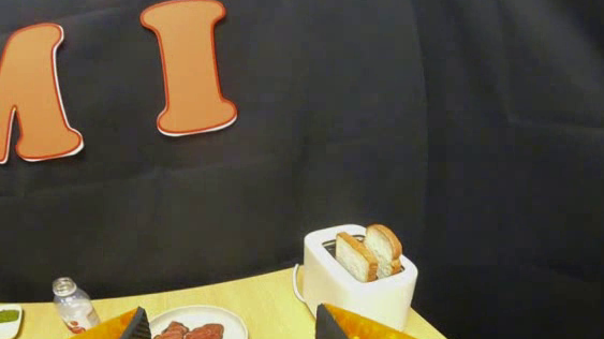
From this vantage point, how far off is the black cloth wall at [502, 89]?
About 64.5 cm.
what is distance of the toaster at [357, 276] to the camera
Its depth is about 47.3 cm.
What's the spatial distance between the toaster at [357, 276] and the black cloth wall at [502, 89]?
Around 54.3 cm, point to point.
